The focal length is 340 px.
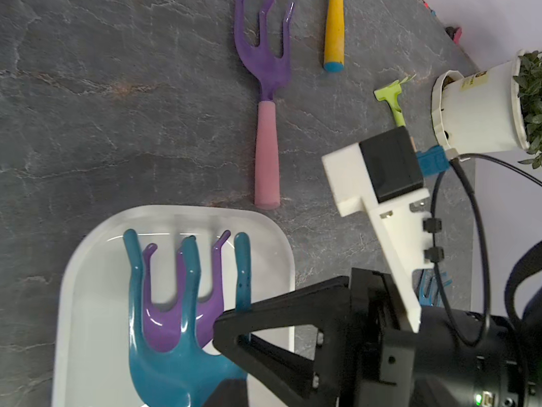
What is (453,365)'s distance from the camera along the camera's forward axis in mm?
144

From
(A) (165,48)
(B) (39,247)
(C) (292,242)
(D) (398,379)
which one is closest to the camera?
(D) (398,379)

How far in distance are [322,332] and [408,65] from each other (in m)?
0.513

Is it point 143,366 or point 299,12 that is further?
point 299,12

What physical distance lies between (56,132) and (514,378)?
1.017 ft

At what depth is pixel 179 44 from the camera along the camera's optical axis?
31.9 centimetres

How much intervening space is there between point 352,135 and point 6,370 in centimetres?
39.1

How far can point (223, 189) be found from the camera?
1.106 ft

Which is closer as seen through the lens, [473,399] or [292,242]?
[473,399]

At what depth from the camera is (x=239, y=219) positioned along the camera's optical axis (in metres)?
0.296

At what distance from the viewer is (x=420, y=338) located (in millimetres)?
149

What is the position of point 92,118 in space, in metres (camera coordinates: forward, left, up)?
(0.278, 0.129, 0.059)

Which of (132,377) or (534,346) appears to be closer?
(534,346)

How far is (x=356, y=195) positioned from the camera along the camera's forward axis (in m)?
0.156

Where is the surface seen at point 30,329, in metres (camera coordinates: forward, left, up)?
(0.252, 0.154, -0.077)

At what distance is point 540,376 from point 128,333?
0.267 metres

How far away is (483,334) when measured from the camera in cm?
14.6

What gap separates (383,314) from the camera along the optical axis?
150 mm

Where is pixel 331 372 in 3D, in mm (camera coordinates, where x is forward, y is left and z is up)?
(155, -29, -73)

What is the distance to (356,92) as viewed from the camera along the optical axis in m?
0.462

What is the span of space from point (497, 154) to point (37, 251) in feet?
2.570

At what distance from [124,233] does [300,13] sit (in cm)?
30.3

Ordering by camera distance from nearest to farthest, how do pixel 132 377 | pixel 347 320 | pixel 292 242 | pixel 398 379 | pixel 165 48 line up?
pixel 398 379 → pixel 347 320 → pixel 132 377 → pixel 165 48 → pixel 292 242
